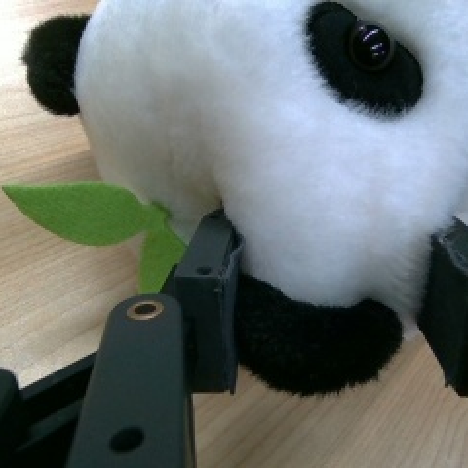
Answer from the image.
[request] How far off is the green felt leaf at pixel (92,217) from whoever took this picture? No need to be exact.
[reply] 11 cm.
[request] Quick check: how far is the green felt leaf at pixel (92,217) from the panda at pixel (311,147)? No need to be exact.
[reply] 6 cm.
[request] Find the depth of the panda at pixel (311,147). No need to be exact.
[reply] 9 cm.
